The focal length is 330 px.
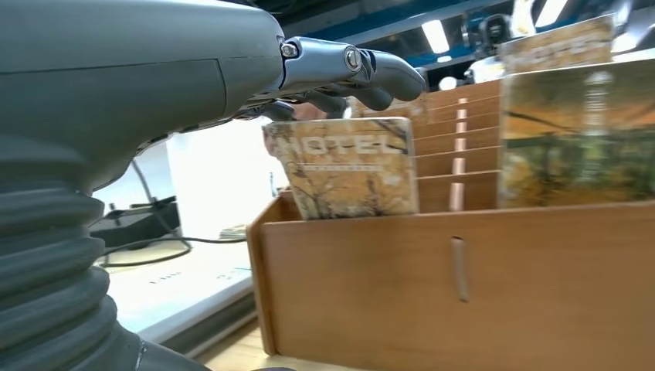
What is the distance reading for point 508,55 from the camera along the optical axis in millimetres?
184

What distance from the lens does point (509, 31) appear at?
168.0 centimetres

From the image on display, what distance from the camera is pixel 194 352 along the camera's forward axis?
0.552ft
